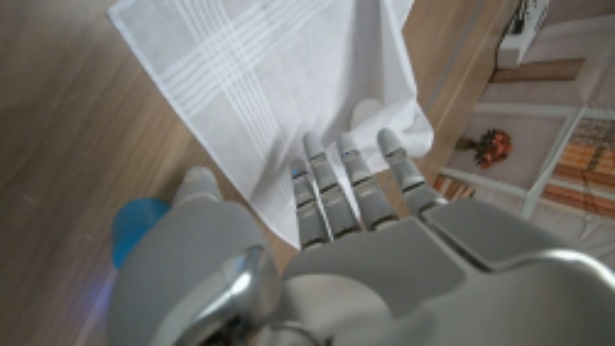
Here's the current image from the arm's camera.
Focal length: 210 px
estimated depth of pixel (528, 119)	50 centimeters
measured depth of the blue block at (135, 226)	13 centimeters
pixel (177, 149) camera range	16 centimeters
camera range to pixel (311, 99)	23 centimeters
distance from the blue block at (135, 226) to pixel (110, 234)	4 centimeters
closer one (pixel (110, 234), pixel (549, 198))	Pixel (110, 234)
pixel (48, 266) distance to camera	14 centimeters
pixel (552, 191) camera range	45 centimeters
